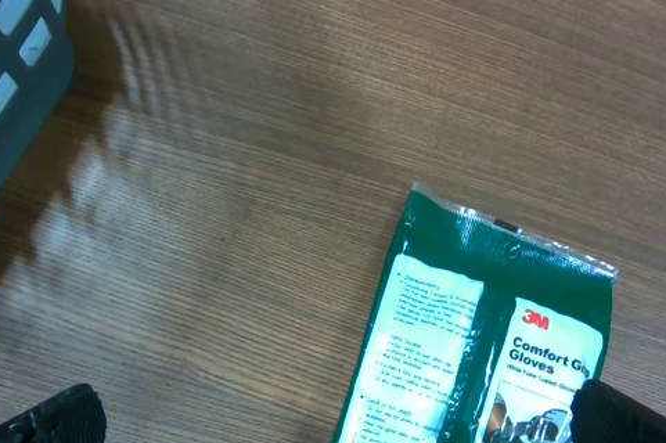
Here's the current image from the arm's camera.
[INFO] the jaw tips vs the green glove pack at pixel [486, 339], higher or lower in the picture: lower
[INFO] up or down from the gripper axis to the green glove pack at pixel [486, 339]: down
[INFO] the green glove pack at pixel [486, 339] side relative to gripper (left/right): right
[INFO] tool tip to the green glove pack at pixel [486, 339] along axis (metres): 0.124
